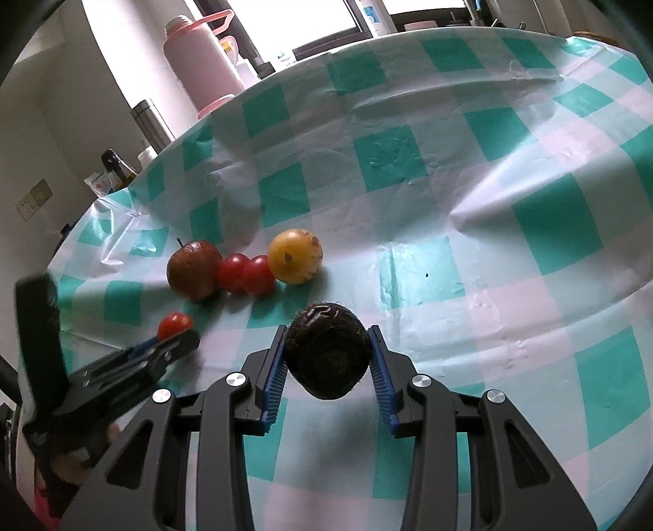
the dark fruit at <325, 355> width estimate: 3.8 cm.
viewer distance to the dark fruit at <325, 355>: 10.0 cm.
